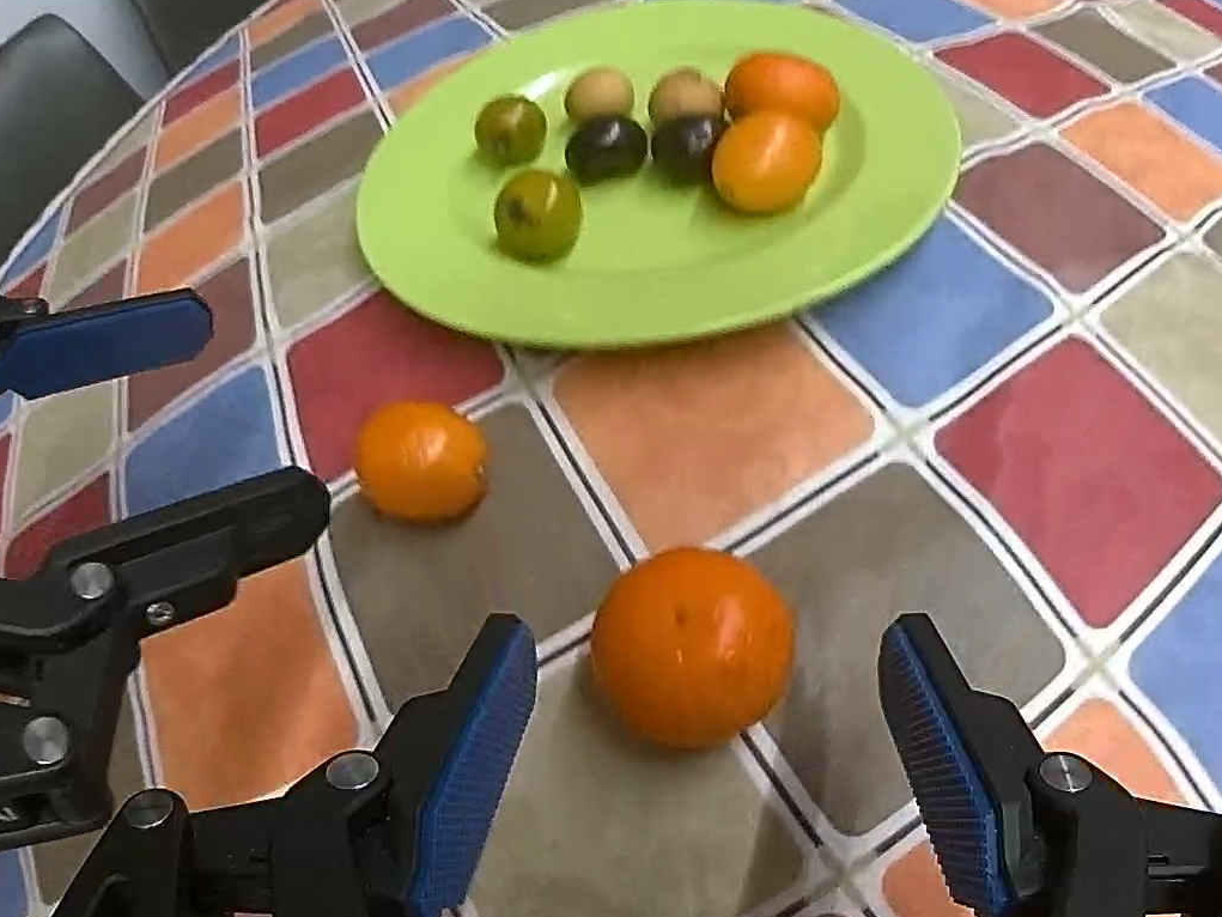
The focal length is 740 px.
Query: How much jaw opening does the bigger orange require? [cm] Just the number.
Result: 4.0
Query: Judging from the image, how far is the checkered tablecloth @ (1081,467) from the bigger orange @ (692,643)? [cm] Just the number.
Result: 11.7
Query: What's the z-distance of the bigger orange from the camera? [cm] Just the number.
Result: 12.9
